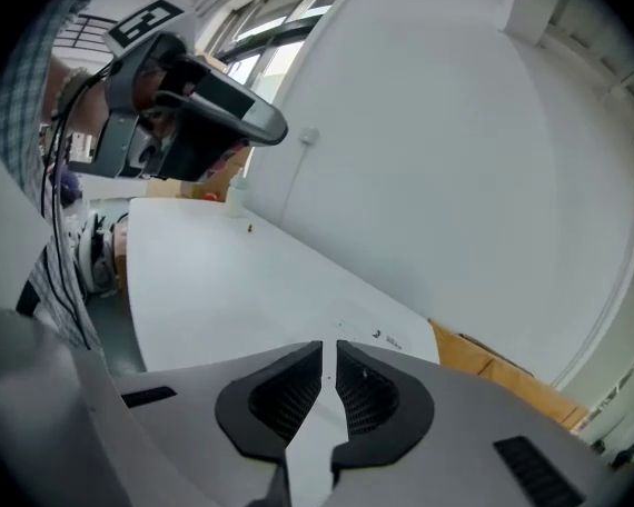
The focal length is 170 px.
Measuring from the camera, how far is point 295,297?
38.8 centimetres

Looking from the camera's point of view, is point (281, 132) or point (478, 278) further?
point (478, 278)

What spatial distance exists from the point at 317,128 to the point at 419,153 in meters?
0.514

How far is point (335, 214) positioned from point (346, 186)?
5.41 inches

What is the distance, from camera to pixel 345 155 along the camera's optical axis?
71.1cm

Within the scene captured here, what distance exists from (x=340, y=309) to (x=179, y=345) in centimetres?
33.6

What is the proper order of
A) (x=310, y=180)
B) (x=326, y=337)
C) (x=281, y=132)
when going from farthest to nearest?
(x=310, y=180)
(x=326, y=337)
(x=281, y=132)

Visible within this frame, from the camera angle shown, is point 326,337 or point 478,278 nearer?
point 326,337

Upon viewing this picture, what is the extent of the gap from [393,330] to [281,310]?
28.1cm

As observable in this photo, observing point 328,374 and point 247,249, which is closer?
point 328,374

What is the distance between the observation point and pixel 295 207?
0.878 metres

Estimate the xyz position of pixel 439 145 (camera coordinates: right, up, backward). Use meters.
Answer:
(0.483, 0.441, -0.512)

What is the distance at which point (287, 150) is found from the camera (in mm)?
857

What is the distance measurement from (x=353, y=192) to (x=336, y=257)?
0.308m

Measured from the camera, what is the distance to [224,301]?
0.966 ft

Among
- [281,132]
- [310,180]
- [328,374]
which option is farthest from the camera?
[310,180]

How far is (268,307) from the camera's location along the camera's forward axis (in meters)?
0.327

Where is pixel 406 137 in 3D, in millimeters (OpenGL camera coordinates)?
(365, 489, -570)

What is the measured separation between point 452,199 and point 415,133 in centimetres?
30.9

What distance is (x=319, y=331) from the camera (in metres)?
0.307

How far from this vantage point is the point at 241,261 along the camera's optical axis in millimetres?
446

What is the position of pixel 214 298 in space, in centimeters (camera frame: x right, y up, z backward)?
(-19.9, -8.5, -29.1)

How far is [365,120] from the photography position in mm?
637
